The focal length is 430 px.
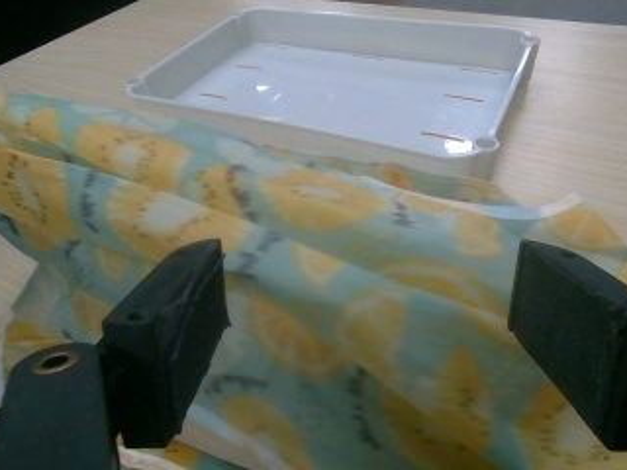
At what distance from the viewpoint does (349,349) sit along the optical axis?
0.131 metres

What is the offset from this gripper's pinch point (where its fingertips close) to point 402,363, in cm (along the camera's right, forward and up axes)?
(1.4, 1.4, -3.2)

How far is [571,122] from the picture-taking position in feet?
1.088

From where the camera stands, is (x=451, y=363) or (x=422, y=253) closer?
(x=451, y=363)

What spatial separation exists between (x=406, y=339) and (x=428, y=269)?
0.022m

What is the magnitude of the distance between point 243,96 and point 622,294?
0.394m

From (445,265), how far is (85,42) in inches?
25.29

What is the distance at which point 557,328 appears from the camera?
0.080 meters

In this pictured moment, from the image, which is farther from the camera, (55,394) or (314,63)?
(314,63)

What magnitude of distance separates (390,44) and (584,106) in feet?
0.627

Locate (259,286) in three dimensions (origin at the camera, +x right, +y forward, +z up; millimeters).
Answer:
(-16, 132, -16)

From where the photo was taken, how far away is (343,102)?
0.387 metres

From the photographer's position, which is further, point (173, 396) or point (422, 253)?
point (422, 253)

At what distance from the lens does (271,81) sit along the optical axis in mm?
434

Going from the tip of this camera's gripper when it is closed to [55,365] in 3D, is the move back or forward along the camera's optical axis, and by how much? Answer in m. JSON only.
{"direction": "back", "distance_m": 0.048}

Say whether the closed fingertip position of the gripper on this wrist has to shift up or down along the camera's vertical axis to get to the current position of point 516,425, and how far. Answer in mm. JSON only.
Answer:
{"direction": "down", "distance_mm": 42}

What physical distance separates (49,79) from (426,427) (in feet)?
1.878

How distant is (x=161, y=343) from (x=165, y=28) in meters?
0.624

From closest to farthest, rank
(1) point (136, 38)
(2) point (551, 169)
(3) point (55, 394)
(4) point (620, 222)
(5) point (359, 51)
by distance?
(3) point (55, 394) → (4) point (620, 222) → (2) point (551, 169) → (5) point (359, 51) → (1) point (136, 38)

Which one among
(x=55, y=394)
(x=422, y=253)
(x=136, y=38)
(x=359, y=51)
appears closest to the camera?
(x=55, y=394)

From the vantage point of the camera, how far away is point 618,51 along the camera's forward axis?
396mm

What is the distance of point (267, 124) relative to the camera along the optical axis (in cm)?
31.5

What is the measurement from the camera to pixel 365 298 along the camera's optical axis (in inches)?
5.06

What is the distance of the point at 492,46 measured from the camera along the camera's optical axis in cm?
38.6

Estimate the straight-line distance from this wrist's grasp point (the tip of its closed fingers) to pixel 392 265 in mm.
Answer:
25

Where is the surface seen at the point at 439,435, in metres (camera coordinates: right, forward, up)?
(0.040, 0.131, -0.063)

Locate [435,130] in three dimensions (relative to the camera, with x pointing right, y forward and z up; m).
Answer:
(0.099, 0.341, 0.085)
